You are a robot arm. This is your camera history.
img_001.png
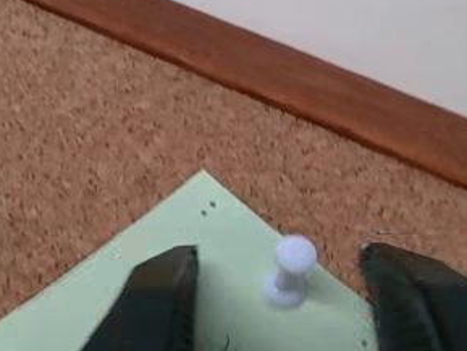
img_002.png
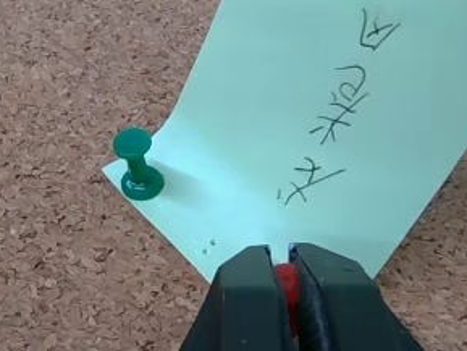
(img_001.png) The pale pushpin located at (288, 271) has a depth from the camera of 3.8 inches.
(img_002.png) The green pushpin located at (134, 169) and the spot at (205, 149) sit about 0.6 inches from each other.
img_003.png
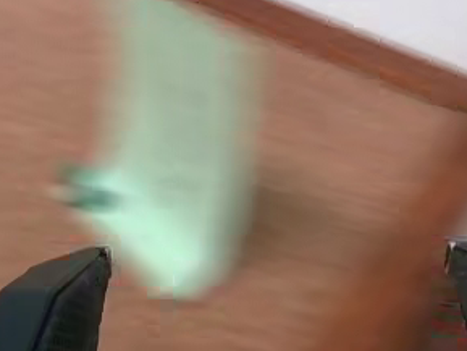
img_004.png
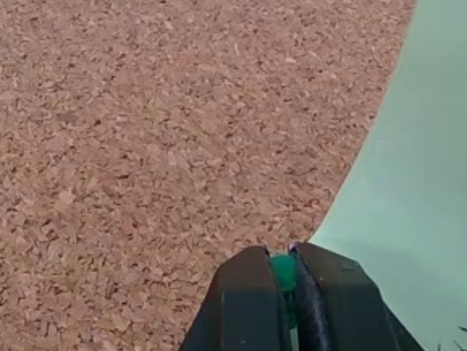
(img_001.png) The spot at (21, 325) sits 3.8 inches from the camera.
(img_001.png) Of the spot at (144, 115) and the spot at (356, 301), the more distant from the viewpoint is the spot at (144, 115).
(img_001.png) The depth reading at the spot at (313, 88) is 5.5 inches.
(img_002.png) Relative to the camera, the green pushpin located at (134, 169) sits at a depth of 4.4 inches.
